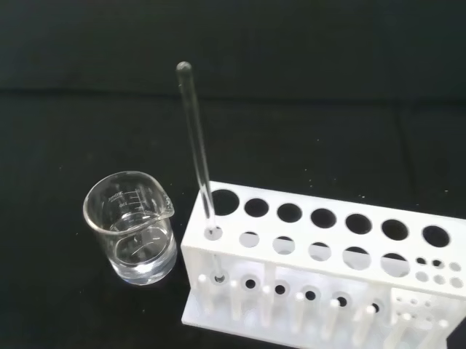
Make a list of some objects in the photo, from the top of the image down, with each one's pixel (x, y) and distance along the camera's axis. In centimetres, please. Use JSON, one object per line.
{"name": "glass stirring rod", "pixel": [183, 69], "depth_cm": 24.9}
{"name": "glass beaker", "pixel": [129, 212], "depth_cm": 44.2}
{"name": "white test tube rack", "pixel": [291, 270], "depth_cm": 43.3}

